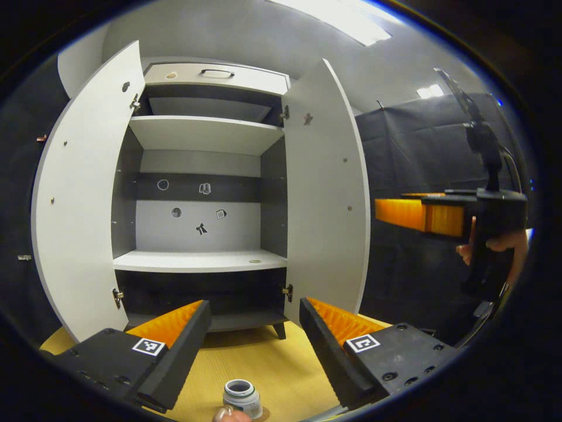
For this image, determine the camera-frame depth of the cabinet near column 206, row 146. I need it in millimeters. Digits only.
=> 632
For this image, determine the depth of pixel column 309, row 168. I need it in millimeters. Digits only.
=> 427
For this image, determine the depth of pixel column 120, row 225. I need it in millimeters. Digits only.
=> 396
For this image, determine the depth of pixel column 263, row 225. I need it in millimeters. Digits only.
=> 733
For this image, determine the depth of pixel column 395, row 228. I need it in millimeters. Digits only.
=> 963
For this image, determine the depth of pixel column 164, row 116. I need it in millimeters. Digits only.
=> 397
